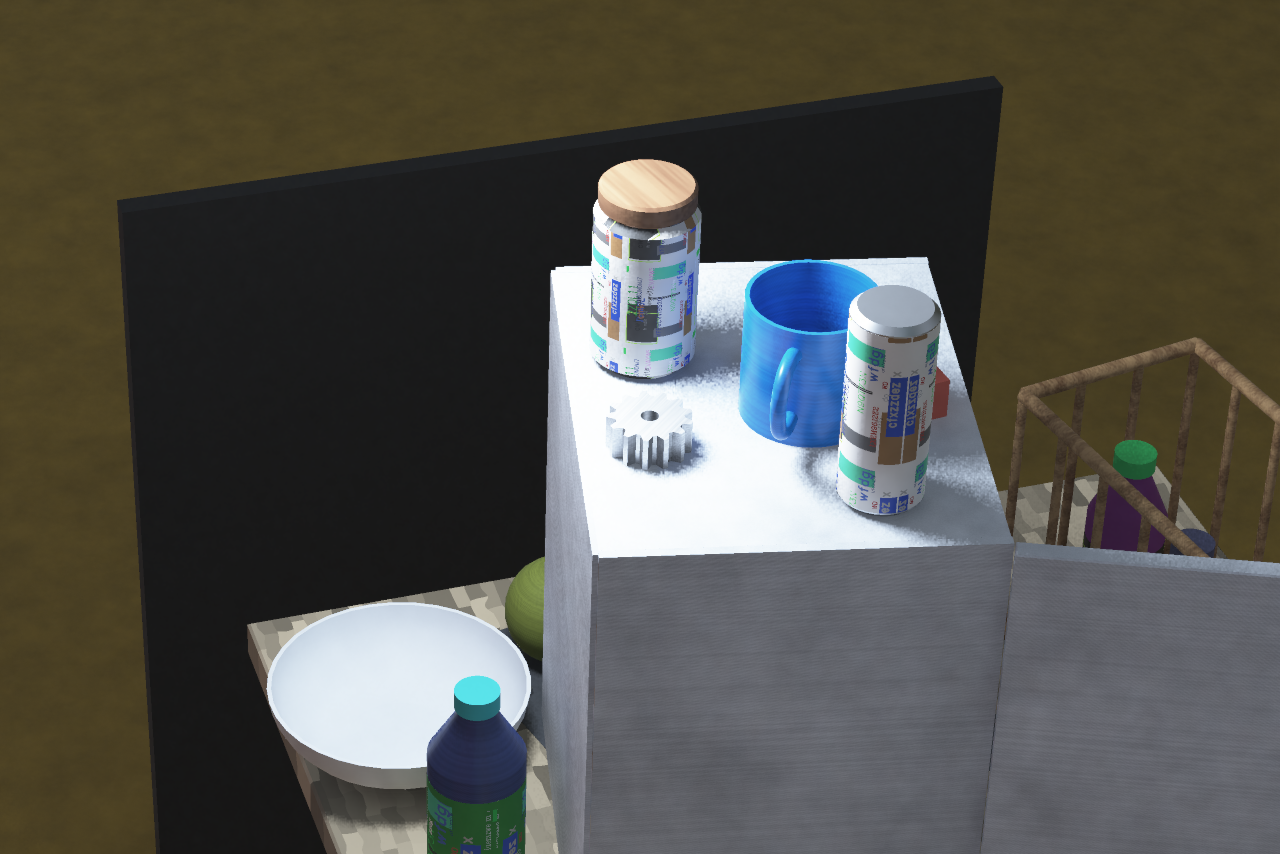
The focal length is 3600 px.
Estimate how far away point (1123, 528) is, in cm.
254.1
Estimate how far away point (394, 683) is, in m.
2.566
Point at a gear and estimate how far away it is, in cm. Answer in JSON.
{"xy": [649, 430], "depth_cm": 216.1}
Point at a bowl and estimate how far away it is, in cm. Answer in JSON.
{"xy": [386, 687], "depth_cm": 256.4}
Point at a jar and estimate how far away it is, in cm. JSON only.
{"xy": [645, 269], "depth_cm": 219.1}
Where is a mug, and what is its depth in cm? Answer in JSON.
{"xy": [797, 350], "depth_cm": 214.7}
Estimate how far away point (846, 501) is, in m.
2.135
